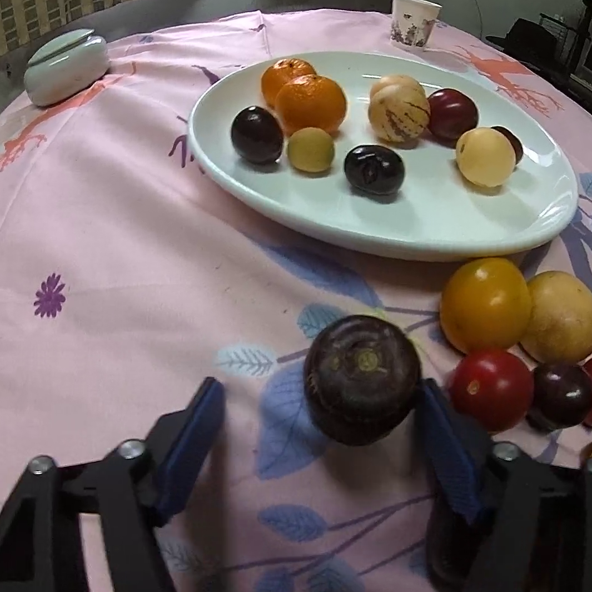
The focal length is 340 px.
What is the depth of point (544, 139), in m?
0.199
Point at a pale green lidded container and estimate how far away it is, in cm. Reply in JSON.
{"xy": [65, 68], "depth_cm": 28.2}
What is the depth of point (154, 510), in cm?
5.7
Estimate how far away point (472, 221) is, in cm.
17.1
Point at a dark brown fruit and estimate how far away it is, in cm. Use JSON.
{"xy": [363, 379], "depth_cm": 10.4}
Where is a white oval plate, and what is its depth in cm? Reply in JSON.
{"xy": [429, 224], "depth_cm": 16.7}
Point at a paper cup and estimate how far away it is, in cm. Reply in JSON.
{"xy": [414, 20], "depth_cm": 34.4}
